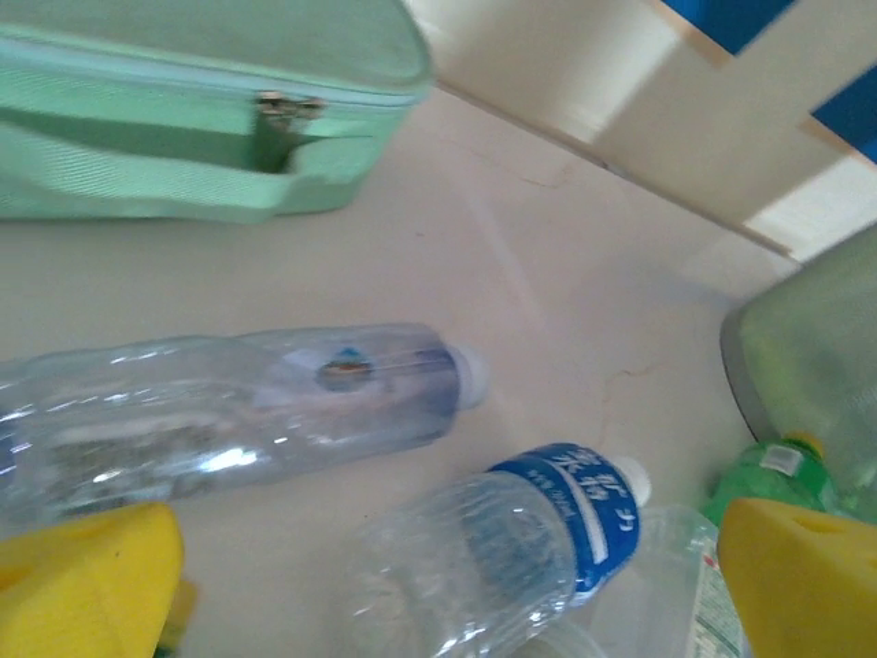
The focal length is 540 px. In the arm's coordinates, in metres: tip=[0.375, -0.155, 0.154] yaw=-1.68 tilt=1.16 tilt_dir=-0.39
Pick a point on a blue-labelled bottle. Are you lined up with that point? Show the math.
Blue-labelled bottle: pixel (463, 572)
Spot straight below the gripper: (239, 623)
Offset right in the image ≈ 0.053 m
Offset up in the image ≈ 0.011 m
Image right, in the arm's axes = (cos(yaw), sin(yaw)) = (cos(-1.68), sin(-1.68)) = (-0.109, -0.994)
Image up, in the arm's axes = (-sin(yaw), cos(yaw)) = (0.994, -0.109)
Move = offset right × image right + offset up × image up = 0.053 × (-0.109, -0.994) + 0.011 × (0.994, -0.109) = (0.005, -0.054) m
New position = tip + move = (0.375, -0.155) + (0.005, -0.054) = (0.380, -0.209) m
Length of the move = √(0.005² + (-0.054)²) = 0.054 m
Lined up (within 0.02 m)? 0.054 ≥ 0.02, so no
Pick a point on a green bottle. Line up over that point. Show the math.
Green bottle: pixel (784, 469)
Spot straight below the gripper: (239, 623)
Offset right in the image ≈ 0.293 m
Offset up in the image ≈ 0.093 m
Image right, in the arm's axes = (cos(yaw), sin(yaw)) = (cos(-1.68), sin(-1.68)) = (-0.109, -0.994)
Image up, in the arm's axes = (-sin(yaw), cos(yaw)) = (0.994, -0.109)
Move = offset right × image right + offset up × image up = 0.293 × (-0.109, -0.994) + 0.093 × (0.994, -0.109) = (0.061, -0.301) m
New position = tip + move = (0.375, -0.155) + (0.061, -0.301) = (0.436, -0.456) m
Length of the move = √(0.061² + (-0.301)²) = 0.307 m
Lined up before moving (within 0.02 m)? 0.307 ≥ 0.02, so no
